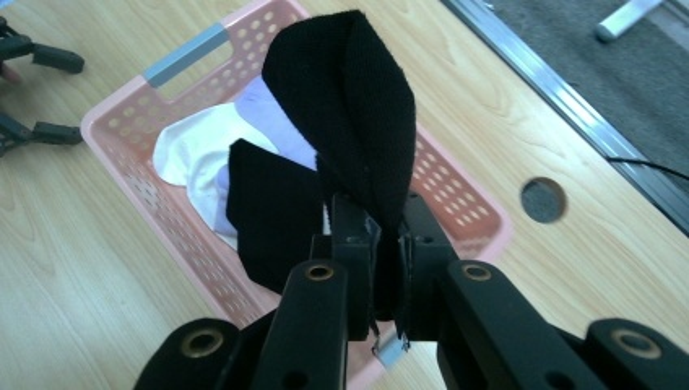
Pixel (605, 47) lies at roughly one thousand ninety-five millimetres from the camera.
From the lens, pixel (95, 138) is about two hundred seventy-eight millimetres away.
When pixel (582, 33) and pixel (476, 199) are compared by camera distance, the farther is pixel (582, 33).
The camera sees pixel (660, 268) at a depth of three hundred forty-five millimetres.
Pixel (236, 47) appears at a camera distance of three hundred twenty-five millimetres.
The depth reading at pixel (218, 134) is three hundred fifty-eight millimetres.
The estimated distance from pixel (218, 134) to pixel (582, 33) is one thousand two hundred thirty-seven millimetres.
